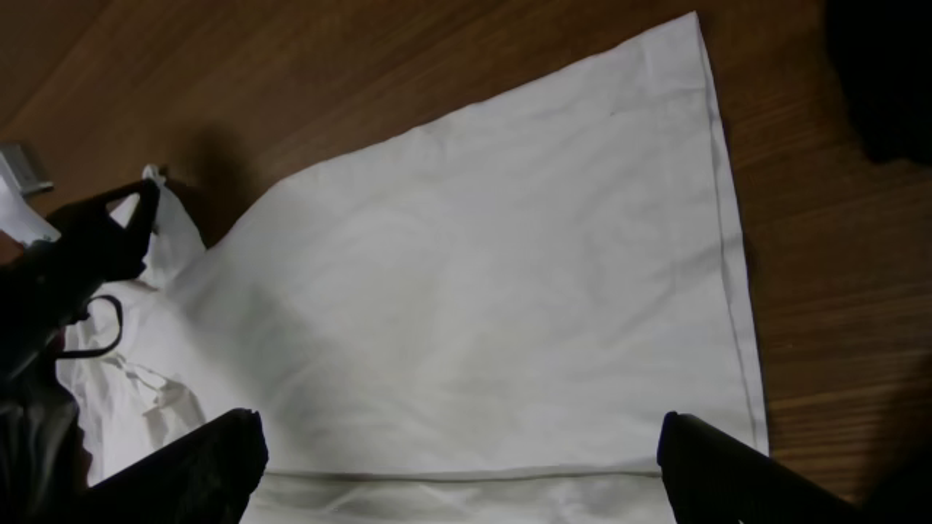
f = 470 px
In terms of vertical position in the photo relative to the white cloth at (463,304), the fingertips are further down.
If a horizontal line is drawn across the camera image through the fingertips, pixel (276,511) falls below it.
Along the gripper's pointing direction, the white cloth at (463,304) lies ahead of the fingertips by 206 mm.
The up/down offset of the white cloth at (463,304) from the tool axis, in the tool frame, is 88 mm down.
